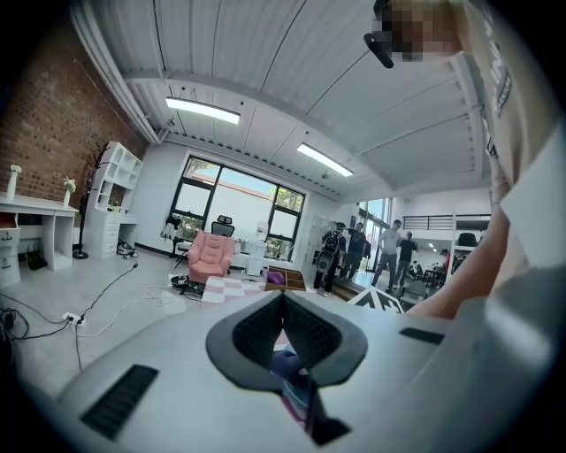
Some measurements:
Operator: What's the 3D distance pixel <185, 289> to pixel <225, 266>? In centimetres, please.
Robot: My estimate is 69.2 cm.
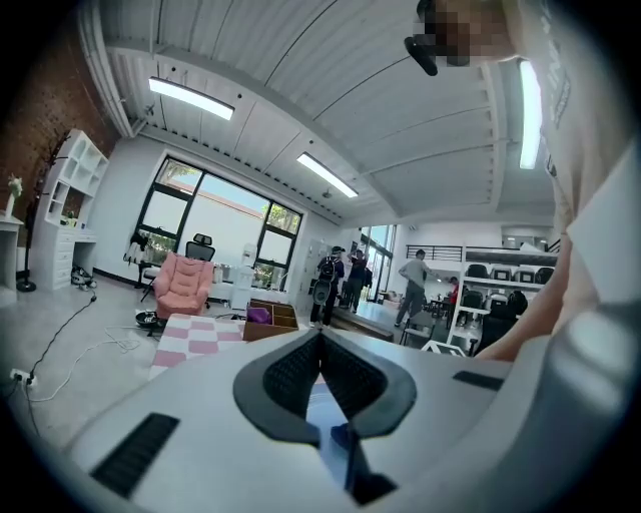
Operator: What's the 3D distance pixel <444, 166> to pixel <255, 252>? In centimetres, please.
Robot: My estimate is 360.1 cm.
